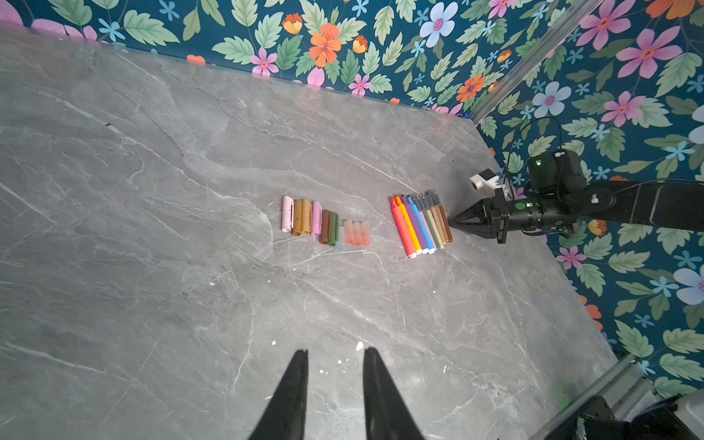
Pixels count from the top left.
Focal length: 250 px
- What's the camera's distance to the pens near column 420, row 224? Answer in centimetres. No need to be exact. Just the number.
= 49
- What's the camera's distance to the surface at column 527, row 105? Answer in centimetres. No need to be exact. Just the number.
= 74
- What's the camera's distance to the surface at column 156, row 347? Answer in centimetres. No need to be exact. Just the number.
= 27
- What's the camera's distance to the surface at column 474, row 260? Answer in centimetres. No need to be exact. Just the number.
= 52
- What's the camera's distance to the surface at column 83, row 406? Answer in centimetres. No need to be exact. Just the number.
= 23
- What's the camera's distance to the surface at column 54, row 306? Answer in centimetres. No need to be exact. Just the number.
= 25
